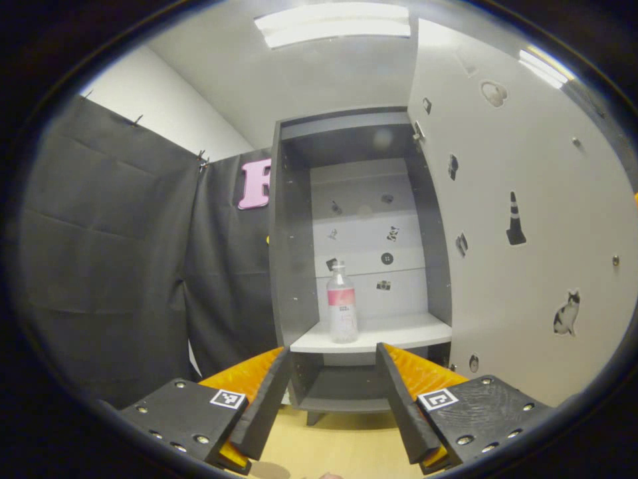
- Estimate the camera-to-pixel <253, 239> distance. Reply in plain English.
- Roughly 40 inches from the viewpoint.
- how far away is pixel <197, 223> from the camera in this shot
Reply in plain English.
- 44 inches from the camera.
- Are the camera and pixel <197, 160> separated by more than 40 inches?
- Yes.
